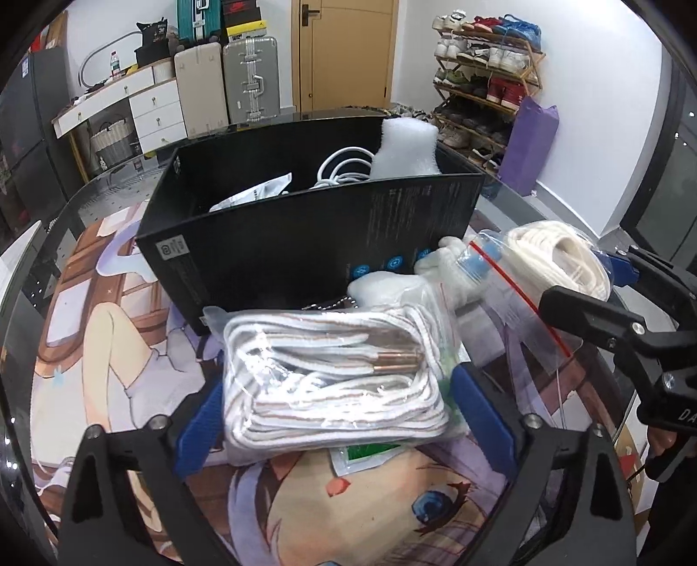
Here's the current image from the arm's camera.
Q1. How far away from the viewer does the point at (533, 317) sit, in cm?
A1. 10.3cm.

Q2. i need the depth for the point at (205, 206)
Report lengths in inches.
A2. 7.4in.

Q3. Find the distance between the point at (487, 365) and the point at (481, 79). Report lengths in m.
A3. 1.741m.

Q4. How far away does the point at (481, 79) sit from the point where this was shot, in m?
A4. 1.063m.

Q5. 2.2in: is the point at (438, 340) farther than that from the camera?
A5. Yes.

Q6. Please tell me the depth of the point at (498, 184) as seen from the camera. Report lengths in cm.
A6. 30.7cm.

